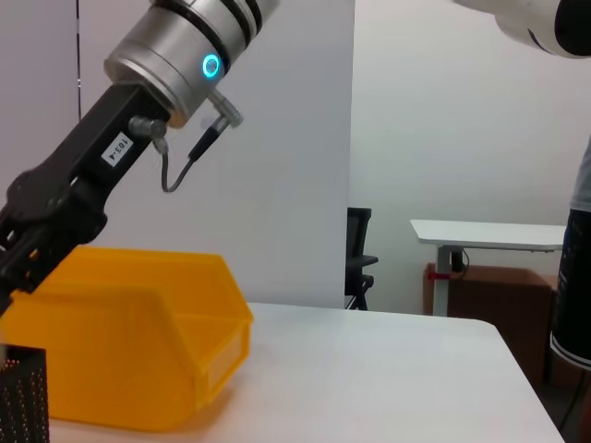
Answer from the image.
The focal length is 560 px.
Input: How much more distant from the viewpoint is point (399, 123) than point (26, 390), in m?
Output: Roughly 2.32 metres.
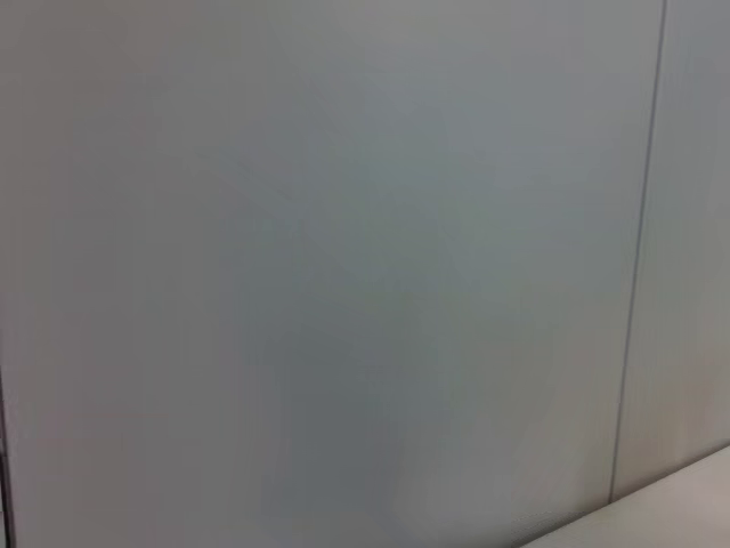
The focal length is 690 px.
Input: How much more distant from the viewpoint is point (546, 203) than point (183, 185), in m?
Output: Roughly 0.13 metres.
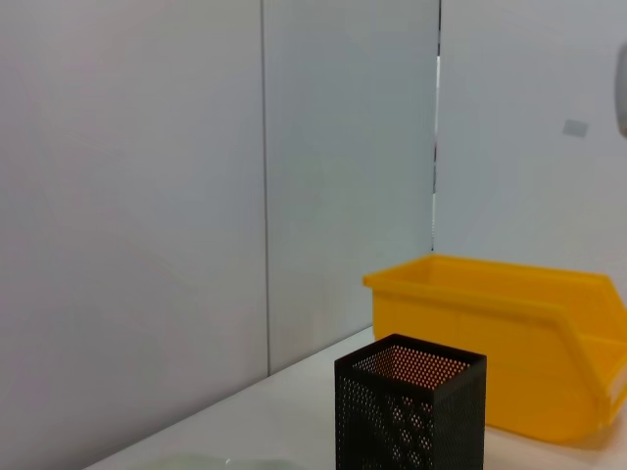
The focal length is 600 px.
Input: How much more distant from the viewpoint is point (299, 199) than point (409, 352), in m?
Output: Roughly 0.23 metres.
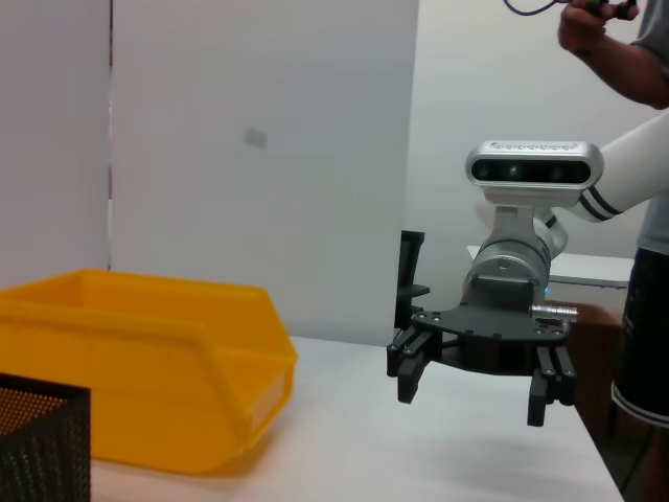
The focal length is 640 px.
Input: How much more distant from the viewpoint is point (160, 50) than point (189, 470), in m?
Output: Roughly 0.36 metres.
